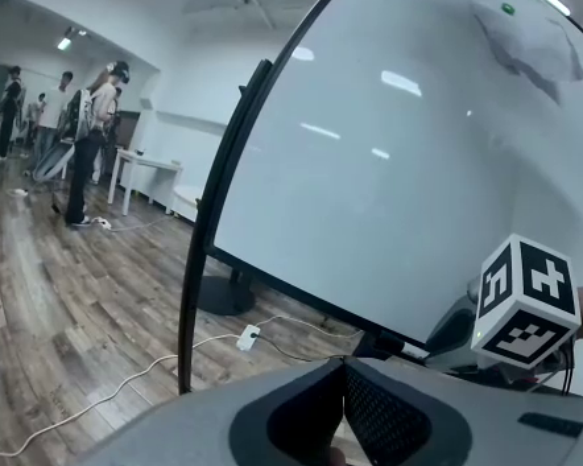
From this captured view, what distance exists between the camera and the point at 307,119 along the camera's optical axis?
276mm

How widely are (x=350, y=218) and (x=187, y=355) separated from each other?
46.6 centimetres

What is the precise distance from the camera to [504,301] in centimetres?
8.5

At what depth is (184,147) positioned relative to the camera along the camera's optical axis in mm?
2900

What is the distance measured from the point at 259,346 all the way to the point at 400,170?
4.320 ft

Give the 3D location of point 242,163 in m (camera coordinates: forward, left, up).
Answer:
(0.315, 0.079, 0.110)

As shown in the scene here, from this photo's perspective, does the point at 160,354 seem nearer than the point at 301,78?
No

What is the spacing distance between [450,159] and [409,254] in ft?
0.482

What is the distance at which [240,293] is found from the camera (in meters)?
1.657

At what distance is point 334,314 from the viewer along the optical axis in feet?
0.916

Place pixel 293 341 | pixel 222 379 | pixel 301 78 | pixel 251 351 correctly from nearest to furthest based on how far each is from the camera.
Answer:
1. pixel 301 78
2. pixel 222 379
3. pixel 251 351
4. pixel 293 341

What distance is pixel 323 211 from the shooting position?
27.8 centimetres

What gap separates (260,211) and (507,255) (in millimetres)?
305

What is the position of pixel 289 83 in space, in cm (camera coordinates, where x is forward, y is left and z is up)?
(28.2, 1.2, 23.2)

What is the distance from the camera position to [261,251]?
31.4 cm

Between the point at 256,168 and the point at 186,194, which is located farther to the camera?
the point at 186,194

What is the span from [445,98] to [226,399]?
0.381 m

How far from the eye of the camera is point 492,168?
19.1cm

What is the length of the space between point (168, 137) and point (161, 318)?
2.999 metres

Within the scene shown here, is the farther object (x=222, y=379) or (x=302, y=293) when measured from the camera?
(x=222, y=379)

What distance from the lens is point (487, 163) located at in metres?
0.193

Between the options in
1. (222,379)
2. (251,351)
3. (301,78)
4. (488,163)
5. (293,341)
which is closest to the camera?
(488,163)

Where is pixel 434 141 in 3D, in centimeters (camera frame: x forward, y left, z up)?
(22.0, -18.7, 13.2)
